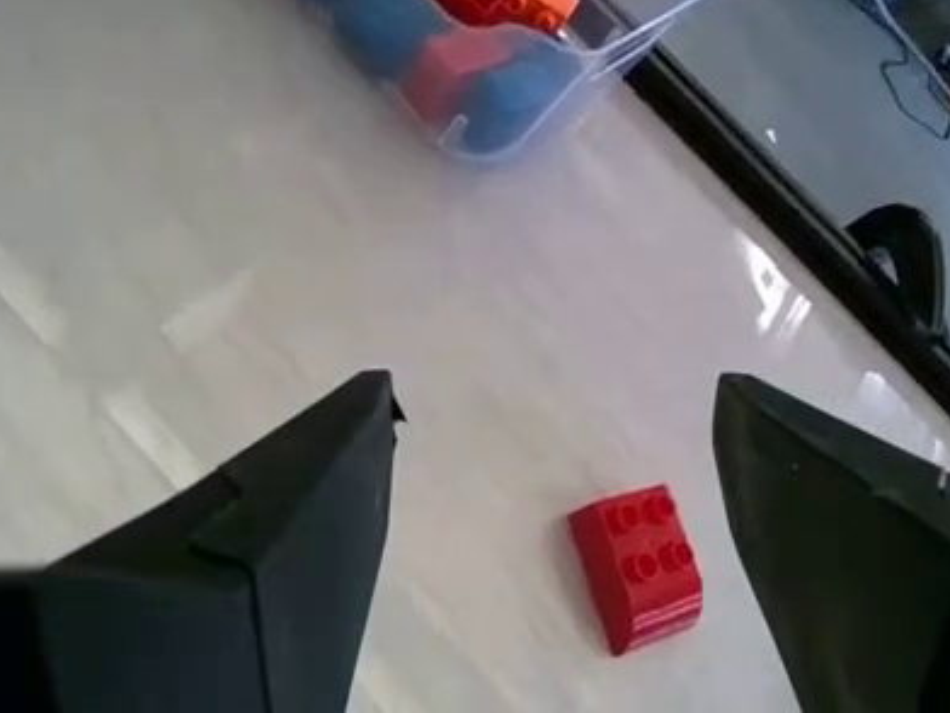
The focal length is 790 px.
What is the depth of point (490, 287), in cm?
31.5
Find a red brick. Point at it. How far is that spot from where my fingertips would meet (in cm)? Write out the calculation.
Where the fingertips would meet: at (560, 407), depth ≈ 10.9 cm
Red brick: at (638, 563), depth ≈ 26.0 cm
Forward = object depth - fingertip depth = 26.0 - 10.9 = 15.1 cm
Right of the fingertips ≈ 4.0 cm
Down from the fingertips ≈ 7.7 cm
Straight-line distance = sqrt(forward^2 + right^2 + down^2) = sqrt(15.1^2 + 4.0^2 + 7.7^2) = 17.4 cm
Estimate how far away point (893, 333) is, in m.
0.402
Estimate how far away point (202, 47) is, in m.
0.312
